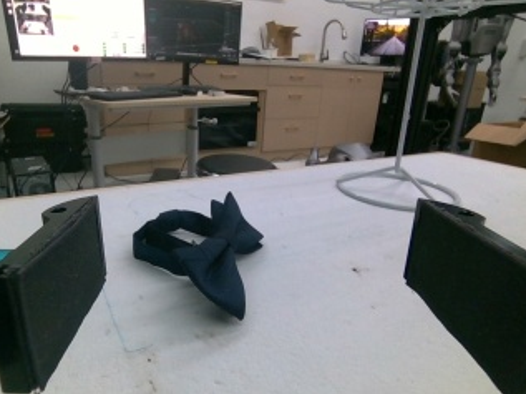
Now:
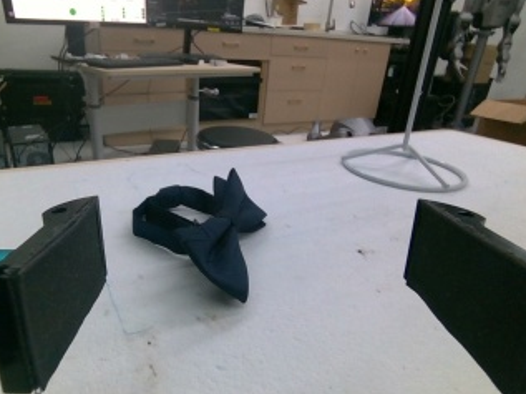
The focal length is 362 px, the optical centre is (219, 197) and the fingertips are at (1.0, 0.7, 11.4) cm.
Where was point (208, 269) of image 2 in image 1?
[206, 287]
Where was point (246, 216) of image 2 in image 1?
[242, 237]
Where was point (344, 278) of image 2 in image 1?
[339, 295]
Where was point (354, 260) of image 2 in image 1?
[349, 278]
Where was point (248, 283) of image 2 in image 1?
[245, 301]
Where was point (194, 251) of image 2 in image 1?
[192, 270]
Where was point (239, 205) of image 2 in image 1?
[236, 226]
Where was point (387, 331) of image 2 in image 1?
[381, 345]
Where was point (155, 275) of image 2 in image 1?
[154, 295]
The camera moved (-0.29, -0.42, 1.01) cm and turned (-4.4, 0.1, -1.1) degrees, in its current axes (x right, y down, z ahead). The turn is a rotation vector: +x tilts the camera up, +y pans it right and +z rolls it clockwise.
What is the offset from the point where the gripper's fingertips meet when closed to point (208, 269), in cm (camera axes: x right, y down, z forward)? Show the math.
In image 1: (206, 287)
Lens distortion: small
Without the rotation = (206, 287) rotated by (4.4, -0.1, 1.1) degrees = (204, 258)
Shift in y = 258 − 269 = -11 px
Pixels from centre = 258 − 197 = 61 px
Depth = (focal length × move down − pixels from centre × move ahead) / shift = (362 × (-0.42) − 61 × 1.01) / (-11) = (-152.04 − 61.61) / (-11) = -213.65 / (-11) = 19.4 cm
Right of the camera = (x − centre x) × depth / focal length = (208 − 219) × 19.4 / 362 = -0.6 cm
Down from the camera = (y − centre y) × depth / focal length = (269 − 197) × 19.4 / 362 = 3.9 cm
From the fingertips = (right, down, depth) − fingertips = (-0.6, 3.9, 19.4) − (1.0, 0.7, 11.4) = (-1.6, 3.2, 8.0) cm
Would the fingertips close on that exact spot? no
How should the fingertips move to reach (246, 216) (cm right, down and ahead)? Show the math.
In image 1: (242, 237)
Lens distortion: small
Without the rotation = (242, 237) rotated by (4.4, -0.1, 1.1) degrees = (241, 209)
Shift in y = 209 − 216 = -7 px, too small to triangulate
Depth by eye ≈ 26.5 cm
Right of the camera = (x − centre x) × depth / focal length = (246 − 219) × 26.5 / 362 = 2.0 cm
Down from the camera = (y − centre y) × depth / focal length = (216 − 197) × 26.5 / 362 = 1.4 cm
From the fingertips = (right, down, depth) − fingertips = (2.0, 1.4, 26.5) − (1.0, 0.7, 11.4) = (1.0, 0.7, 15.1) cm
Would the fingertips close on that exact spot? no
